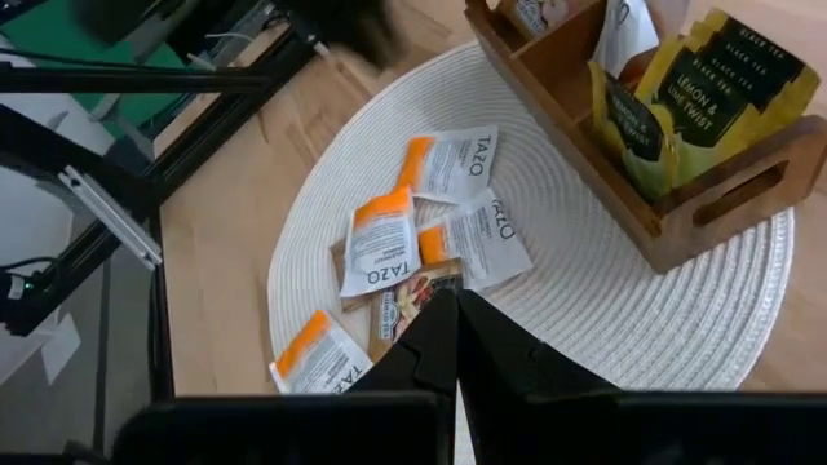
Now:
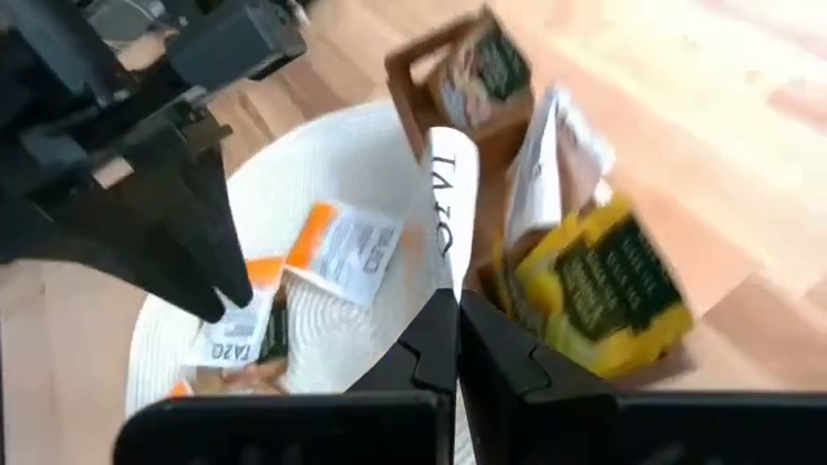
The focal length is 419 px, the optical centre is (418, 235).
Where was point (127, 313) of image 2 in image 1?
[265, 252]
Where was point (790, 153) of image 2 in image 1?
out of view
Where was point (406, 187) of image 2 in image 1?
[492, 107]
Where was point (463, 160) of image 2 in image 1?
out of view
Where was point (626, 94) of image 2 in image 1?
out of view
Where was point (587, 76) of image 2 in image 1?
out of view
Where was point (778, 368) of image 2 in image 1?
out of view
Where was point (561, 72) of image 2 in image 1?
out of view
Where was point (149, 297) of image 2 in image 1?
[281, 238]
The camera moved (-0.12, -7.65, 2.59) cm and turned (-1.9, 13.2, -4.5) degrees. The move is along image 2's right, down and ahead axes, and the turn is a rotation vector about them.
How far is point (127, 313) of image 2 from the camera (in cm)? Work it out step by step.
Same point in image 1: (265, 252)
Lens distortion: small
With the camera's turn undone = (265, 252) rotated by (1.9, -13.2, 4.5) degrees = (143, 222)
Disparity in y = 222 − 313 = -91 px
Pixels from centre = 222 − 235 = -13 px
Depth = (focal length × move down − pixels from centre × move ahead) / disparity = (419 × (-7.65) − (-13) × 2.59) / (-91) = (-3205.35 − (-33.67)) / (-91) = -3171.68 / (-91) = 34.9 cm
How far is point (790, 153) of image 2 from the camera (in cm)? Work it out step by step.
Same point in image 1: out of view, so can't triangulate
Depth ≈ 24.1 cm
